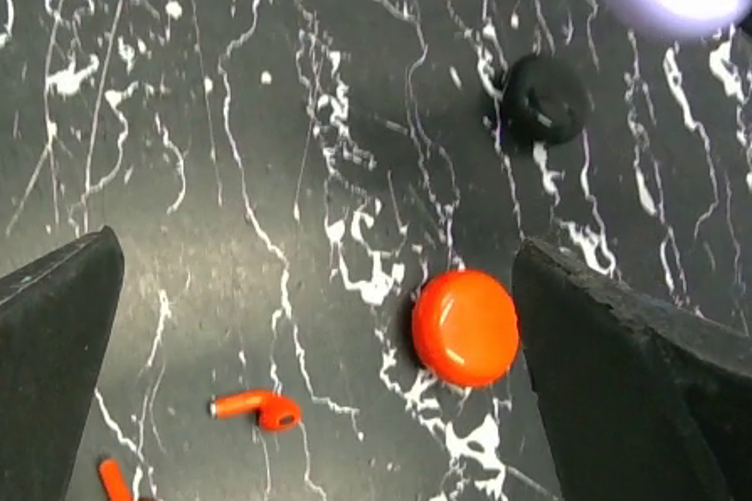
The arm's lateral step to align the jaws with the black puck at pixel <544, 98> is 112 millimeters to the right.
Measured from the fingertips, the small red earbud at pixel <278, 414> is 116 millimeters away.
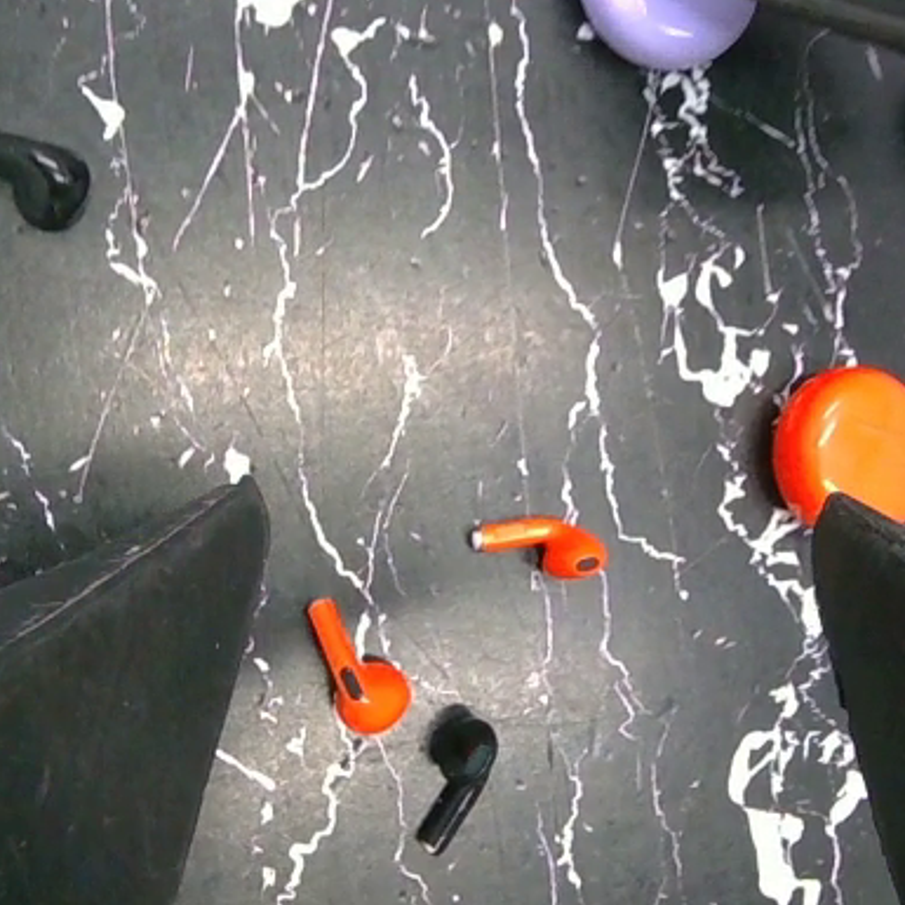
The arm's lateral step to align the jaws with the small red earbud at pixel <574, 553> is 9 millimeters to the right.
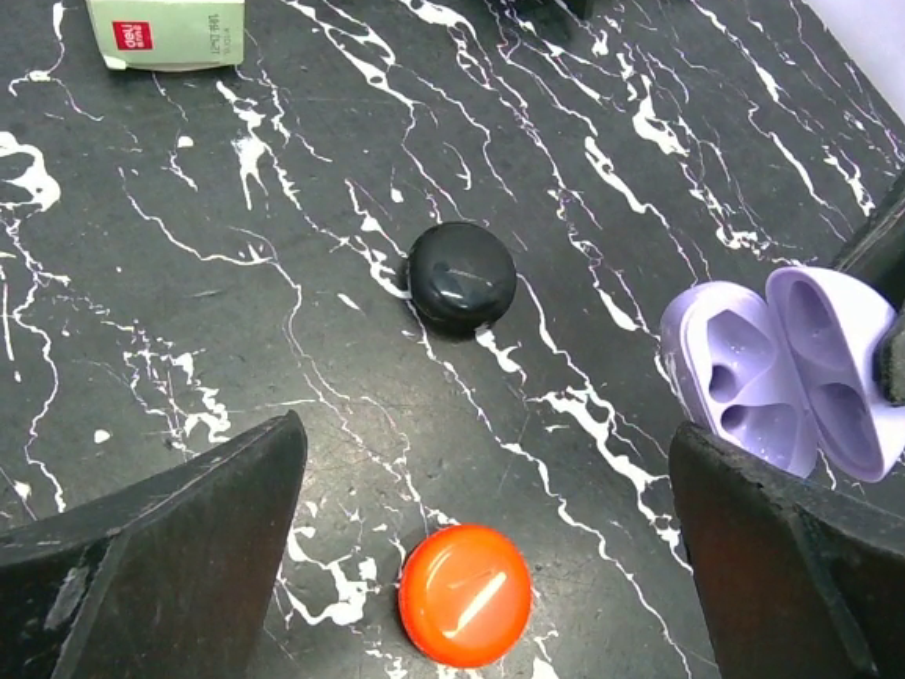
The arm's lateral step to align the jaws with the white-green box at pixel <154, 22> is 130 millimeters to the left.
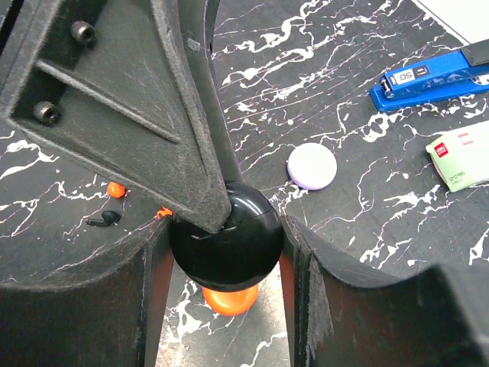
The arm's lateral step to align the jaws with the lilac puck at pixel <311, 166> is 76 millimeters to the right.
